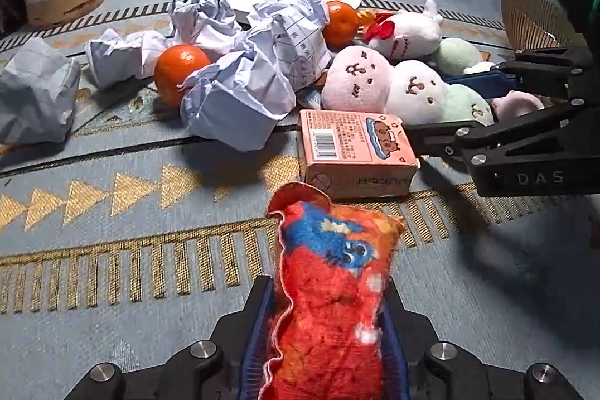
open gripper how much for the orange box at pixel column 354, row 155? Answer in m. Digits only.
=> 0.058
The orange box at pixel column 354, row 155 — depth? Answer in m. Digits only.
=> 0.163
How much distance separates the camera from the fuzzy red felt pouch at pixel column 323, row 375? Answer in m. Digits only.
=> 0.085
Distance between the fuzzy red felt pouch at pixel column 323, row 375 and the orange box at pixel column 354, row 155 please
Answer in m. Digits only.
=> 0.105
